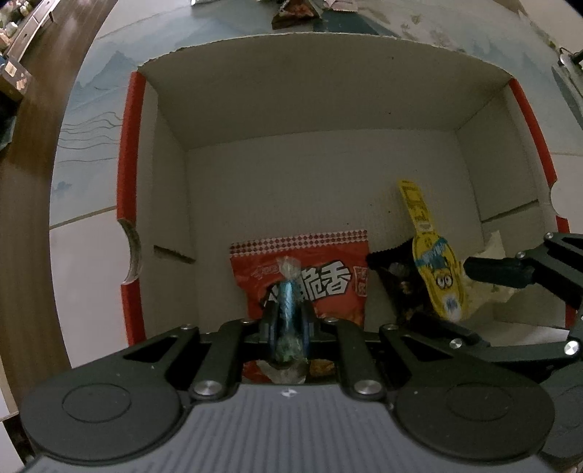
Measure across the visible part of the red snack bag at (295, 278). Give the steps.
Actual size ≈ 9.2 cm
Opposite edges: (235, 278), (367, 278)
Size in the image = 367 - 235 = 132 px
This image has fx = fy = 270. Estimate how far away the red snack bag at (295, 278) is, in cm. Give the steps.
Depth = focal length × actual size / size in the image = 270 × 9.2 / 132 = 18.8 cm
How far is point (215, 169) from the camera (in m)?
0.212
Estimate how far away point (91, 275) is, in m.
0.199
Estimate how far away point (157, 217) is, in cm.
13.7
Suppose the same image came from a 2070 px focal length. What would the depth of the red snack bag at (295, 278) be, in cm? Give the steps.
Depth = focal length × actual size / size in the image = 2070 × 9.2 / 132 = 144.3 cm
